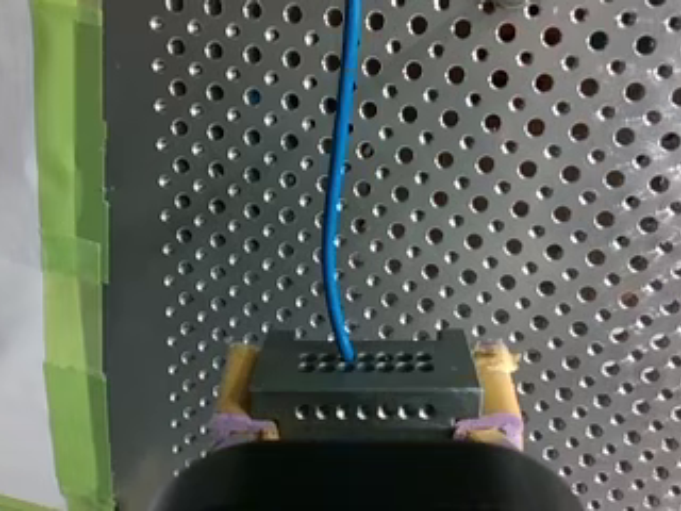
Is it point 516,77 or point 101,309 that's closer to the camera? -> point 516,77
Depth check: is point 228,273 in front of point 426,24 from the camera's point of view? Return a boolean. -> false
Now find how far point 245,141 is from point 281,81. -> 3.7 centimetres
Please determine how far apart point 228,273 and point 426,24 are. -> 16.9 centimetres
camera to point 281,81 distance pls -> 31.8 centimetres
